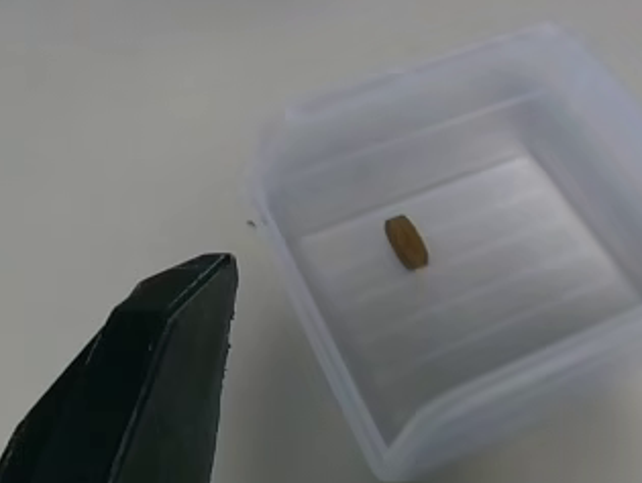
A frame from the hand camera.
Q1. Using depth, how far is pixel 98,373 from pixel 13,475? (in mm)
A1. approx. 15 mm

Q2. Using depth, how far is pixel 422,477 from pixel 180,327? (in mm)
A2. approx. 86 mm

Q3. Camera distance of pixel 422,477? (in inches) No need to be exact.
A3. approx. 7 in

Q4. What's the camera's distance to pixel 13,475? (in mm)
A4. approx. 81 mm

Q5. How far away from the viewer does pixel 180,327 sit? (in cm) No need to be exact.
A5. approx. 10 cm

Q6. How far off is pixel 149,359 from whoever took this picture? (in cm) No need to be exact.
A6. approx. 10 cm

